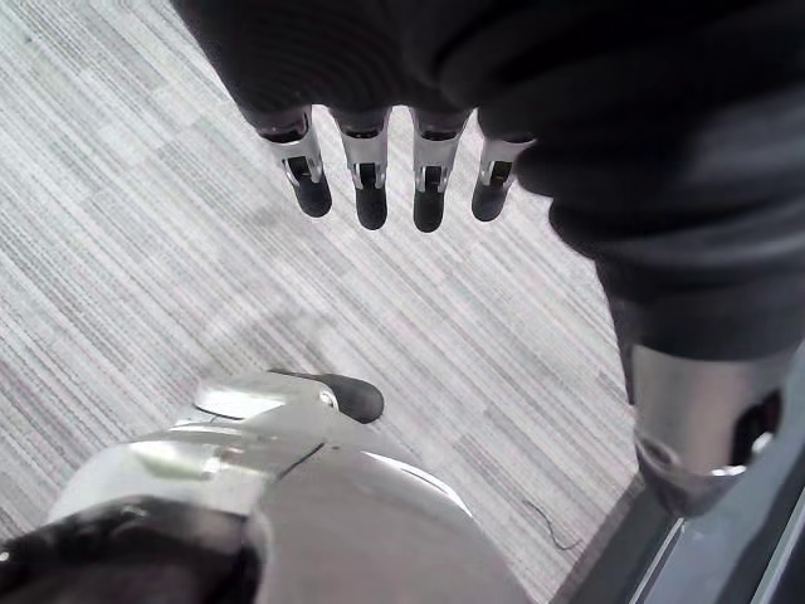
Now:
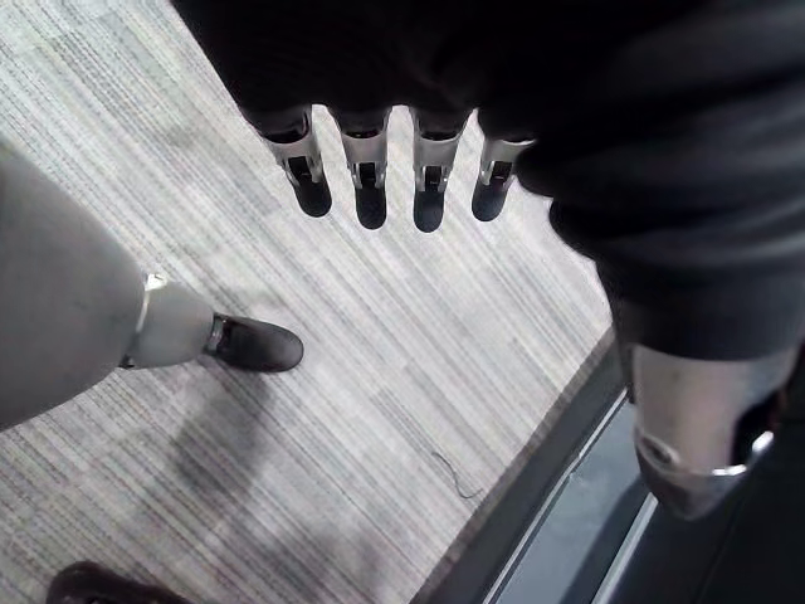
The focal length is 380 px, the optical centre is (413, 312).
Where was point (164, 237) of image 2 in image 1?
[258, 307]
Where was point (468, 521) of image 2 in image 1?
[568, 575]
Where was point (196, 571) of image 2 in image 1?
out of view
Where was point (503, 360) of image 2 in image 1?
[591, 397]
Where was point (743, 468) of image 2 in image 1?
on the gripper
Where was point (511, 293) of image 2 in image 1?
[592, 324]
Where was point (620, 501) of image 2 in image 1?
[748, 557]
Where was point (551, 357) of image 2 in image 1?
hidden
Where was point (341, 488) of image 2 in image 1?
hidden
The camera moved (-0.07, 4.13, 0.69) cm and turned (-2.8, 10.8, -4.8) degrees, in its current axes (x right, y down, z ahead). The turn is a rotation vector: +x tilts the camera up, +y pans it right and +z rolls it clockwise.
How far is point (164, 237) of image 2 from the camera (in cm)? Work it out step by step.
Match in image 1: (258, 307)
Lens distortion: small
Corrected for the turn = (258, 307) rotated by (2.8, -10.8, 4.8) degrees = (168, 269)
Shift in y = 269 - 237 = 32 px
Pixels from centre = 269 - 312 = -43 px
Depth = (focal length × move down - pixels from centre × move ahead) / shift = (380 × 4.13 - (-43) × 0.69) / 32 = (1569.4 - (-29.67)) / 32 = 1599.07 / 32 = 50.0 cm
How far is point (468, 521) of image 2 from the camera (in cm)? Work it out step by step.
Match in image 1: (568, 575)
Lens distortion: small
Corrected for the turn = (568, 575) rotated by (2.8, -10.8, 4.8) degrees = (467, 544)
Shift in y = 544 - 521 = 23 px
Pixels from centre = 544 - 312 = 232 px
Depth = (focal length × move down - pixels from centre × move ahead) / shift = (380 × 4.13 - 232 × 0.69) / 23 = (1569.4 - 160.08) / 23 = 1409.32 / 23 = 61.3 cm
